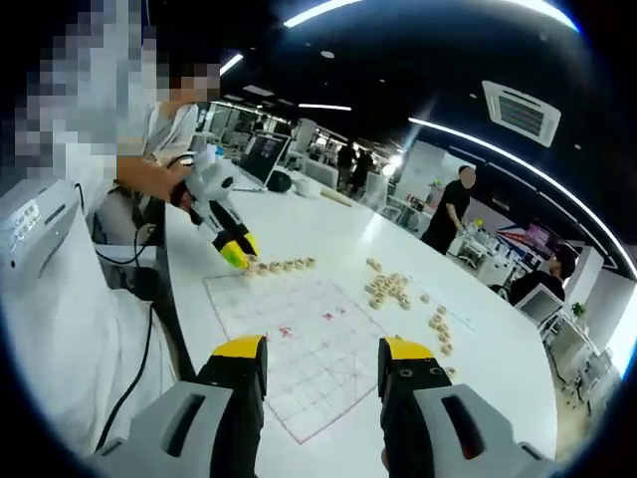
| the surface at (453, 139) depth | 12.6 feet |
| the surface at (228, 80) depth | 12.8 feet |
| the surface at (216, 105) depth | 14.4 feet |
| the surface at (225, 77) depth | 12.2 feet |
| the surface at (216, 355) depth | 0.3 feet |
